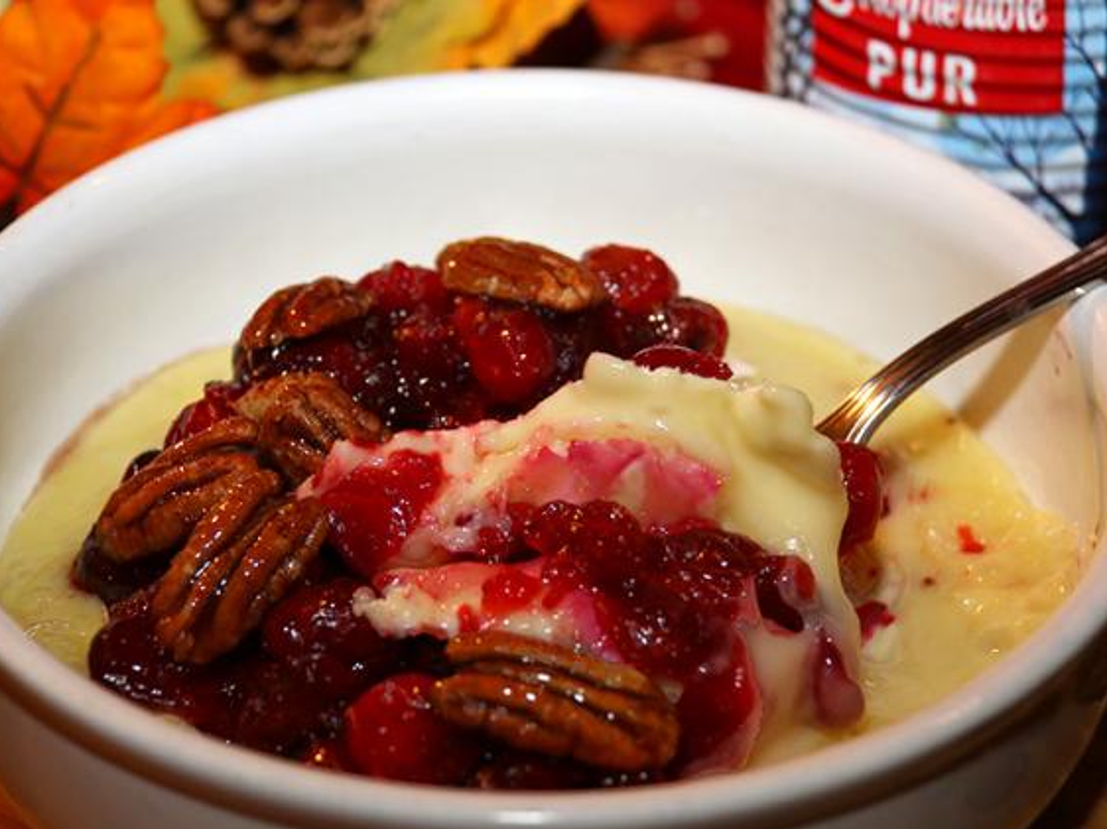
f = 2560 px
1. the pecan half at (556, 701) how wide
Best guess: 1.3 centimetres.
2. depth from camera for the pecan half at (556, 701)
31.5 centimetres, roughly.
